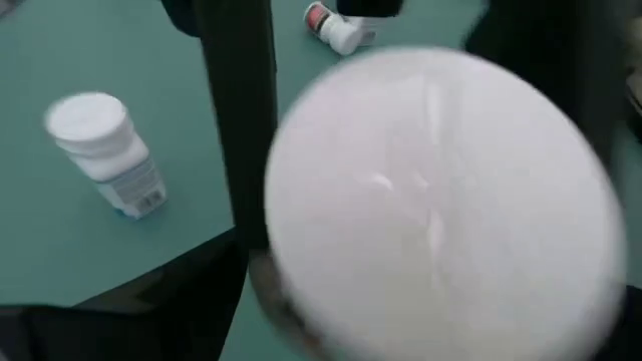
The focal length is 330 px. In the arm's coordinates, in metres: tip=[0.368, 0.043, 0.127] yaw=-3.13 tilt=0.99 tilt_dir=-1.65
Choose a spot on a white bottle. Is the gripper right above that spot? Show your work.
White bottle: at (87, 121)
Where the gripper would land: (353, 236)
Gap right in the picture ≈ -0.139 m
Gap up in the picture ≈ 0.085 m
Picture right, in the arm's axes = (cos(yaw), sin(yaw)) = (cos(-3.13), sin(-3.13)) = (-1.000, -0.012)
Picture up, in the arm's axes = (-sin(yaw), cos(yaw)) = (0.012, -1.000)
Move = gap right × picture right + gap up × picture up = -0.139 × (-1.000, -0.012) + 0.085 × (0.012, -1.000) = (0.140, -0.083) m
Target = tip + move = (0.368, 0.043) + (0.140, -0.083) = (0.508, -0.040) m
Length of the move = √(0.140² + (-0.083)²) = 0.163 m
Lined up (within 0.02 m)? 0.163 ≥ 0.02, so no
